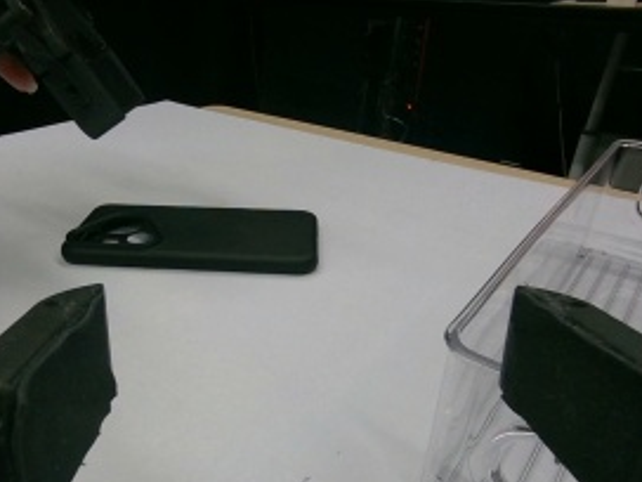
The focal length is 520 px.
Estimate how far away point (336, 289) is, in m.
0.30
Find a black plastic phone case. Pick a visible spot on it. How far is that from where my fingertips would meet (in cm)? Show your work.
Where the fingertips would meet: at (304, 310), depth ≈ 11.2 cm
Black plastic phone case: at (256, 239), depth ≈ 33.5 cm
Forward = object depth - fingertip depth = 33.5 - 11.2 = 22.3 cm
Right of the fingertips ≈ -1.4 cm
Down from the fingertips ≈ -3.3 cm
Distance = √(forward² + right² + down²) = √(22.3² + (-1.4)² + (-3.3)²) = 22.6 cm
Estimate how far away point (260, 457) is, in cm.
19.9
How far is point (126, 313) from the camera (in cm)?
28.2
